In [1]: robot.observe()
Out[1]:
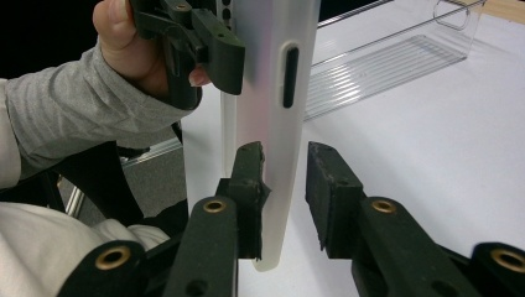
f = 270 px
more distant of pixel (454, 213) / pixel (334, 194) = pixel (454, 213)
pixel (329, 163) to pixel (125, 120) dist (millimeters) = 242
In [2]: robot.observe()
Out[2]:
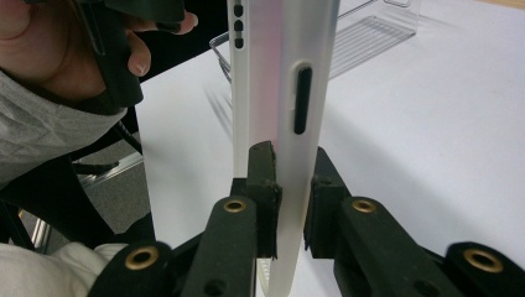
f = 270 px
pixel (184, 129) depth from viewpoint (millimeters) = 362
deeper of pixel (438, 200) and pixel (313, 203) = pixel (438, 200)
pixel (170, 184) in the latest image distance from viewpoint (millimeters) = 301
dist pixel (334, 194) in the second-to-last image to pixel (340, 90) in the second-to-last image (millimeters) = 320
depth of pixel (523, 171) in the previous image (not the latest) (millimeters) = 226
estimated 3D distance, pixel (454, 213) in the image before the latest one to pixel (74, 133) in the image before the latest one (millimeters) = 372
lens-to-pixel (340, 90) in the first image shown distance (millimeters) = 367
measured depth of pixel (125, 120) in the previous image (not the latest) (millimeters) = 266
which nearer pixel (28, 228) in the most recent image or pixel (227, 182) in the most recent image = pixel (227, 182) in the most recent image
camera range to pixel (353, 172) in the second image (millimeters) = 243
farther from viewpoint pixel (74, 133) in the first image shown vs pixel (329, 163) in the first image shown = pixel (74, 133) in the first image shown
